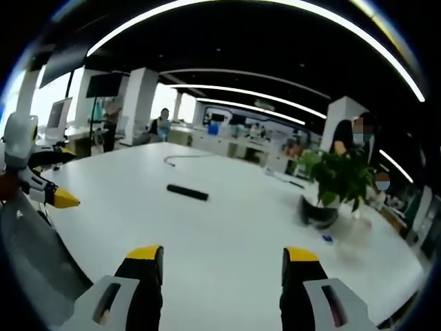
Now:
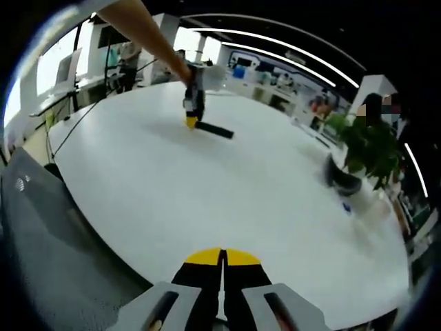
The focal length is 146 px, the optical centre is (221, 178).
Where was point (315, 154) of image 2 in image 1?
[290, 198]
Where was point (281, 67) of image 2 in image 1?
[252, 117]
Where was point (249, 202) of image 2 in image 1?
[226, 255]
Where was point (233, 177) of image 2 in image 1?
[210, 235]
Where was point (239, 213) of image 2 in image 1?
[218, 266]
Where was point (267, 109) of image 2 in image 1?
[241, 164]
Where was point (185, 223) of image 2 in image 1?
[170, 277]
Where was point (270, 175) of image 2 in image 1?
[245, 229]
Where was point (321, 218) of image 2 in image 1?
hidden
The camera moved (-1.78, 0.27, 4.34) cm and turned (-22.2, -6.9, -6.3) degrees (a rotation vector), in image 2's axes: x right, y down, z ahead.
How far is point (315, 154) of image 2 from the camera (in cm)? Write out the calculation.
Match in image 1: (290, 198)
Lens distortion: too large to triangulate
Estimated depth ≈ 55.2 cm
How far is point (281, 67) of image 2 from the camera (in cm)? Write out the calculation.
Match in image 1: (252, 117)
Lens distortion: too large to triangulate
Estimated depth ≈ 383.1 cm
